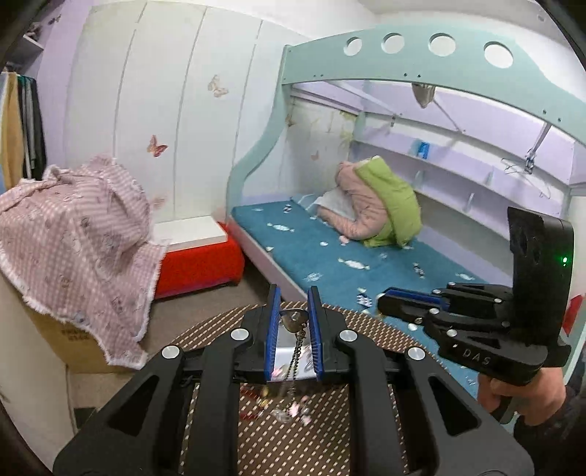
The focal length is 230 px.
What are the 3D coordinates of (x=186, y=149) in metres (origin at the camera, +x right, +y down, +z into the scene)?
(-0.650, -0.527, 1.183)

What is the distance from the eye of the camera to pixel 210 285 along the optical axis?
1.324m

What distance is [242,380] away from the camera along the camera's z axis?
64mm

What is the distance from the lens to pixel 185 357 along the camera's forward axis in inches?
2.66

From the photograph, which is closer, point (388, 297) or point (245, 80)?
point (388, 297)

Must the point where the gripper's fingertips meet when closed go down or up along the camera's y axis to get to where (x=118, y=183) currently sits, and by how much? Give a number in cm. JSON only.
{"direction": "up", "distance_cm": 27.3}

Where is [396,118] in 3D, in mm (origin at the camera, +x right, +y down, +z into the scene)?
(871, -996, 1574)

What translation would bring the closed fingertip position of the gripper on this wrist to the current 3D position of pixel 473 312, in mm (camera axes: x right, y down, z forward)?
(159, 32, 11)

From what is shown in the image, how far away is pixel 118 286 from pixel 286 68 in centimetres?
155.2

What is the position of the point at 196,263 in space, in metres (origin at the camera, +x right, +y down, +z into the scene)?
(-0.550, 0.159, 1.190)

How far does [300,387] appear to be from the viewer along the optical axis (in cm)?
26.1

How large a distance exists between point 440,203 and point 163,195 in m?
1.935

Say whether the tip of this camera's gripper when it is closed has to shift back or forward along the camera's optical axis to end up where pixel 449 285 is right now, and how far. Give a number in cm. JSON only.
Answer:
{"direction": "forward", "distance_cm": 4.4}

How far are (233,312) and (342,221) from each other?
3.816 ft

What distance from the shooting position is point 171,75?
2.927 feet

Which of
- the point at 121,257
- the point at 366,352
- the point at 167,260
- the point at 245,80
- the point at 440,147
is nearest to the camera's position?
the point at 366,352

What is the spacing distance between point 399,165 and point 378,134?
0.365 meters

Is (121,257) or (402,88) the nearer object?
(121,257)

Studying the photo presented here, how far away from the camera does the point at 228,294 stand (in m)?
1.384

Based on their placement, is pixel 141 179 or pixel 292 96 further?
pixel 292 96

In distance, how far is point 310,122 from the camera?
5.234 feet

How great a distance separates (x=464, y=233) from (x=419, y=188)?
0.488 meters

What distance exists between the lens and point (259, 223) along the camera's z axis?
1.395 metres

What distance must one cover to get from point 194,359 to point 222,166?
1.475 m

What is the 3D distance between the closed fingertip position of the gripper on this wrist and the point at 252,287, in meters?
1.426

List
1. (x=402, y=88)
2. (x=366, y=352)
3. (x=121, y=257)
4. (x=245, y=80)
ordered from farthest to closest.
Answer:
(x=402, y=88) → (x=245, y=80) → (x=121, y=257) → (x=366, y=352)

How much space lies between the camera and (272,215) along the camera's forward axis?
153.6 cm
